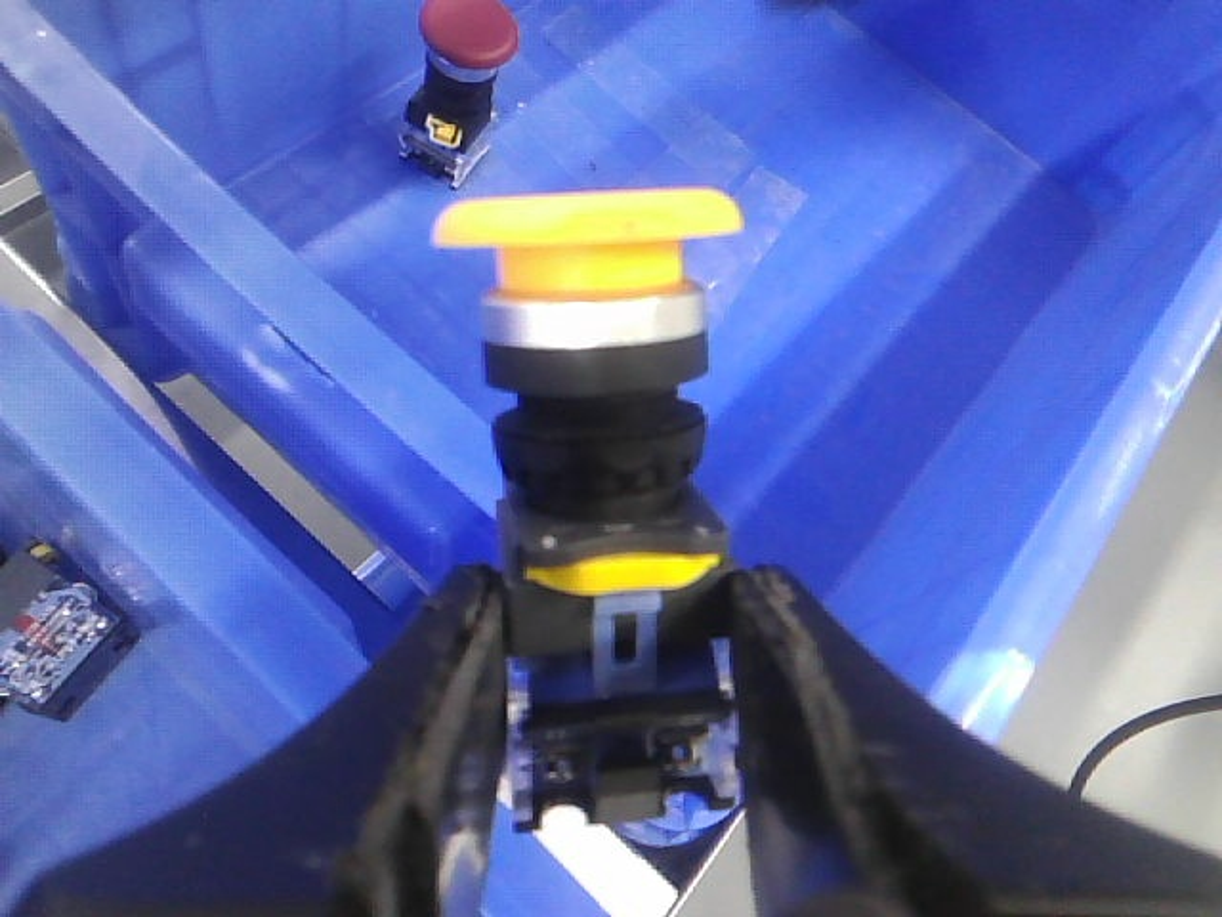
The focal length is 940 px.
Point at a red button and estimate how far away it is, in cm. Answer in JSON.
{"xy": [472, 33], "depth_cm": 36.5}
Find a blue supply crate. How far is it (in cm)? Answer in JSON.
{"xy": [965, 297], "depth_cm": 46.3}
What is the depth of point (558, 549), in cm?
10.9
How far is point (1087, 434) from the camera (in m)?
0.240
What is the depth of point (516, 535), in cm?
11.2
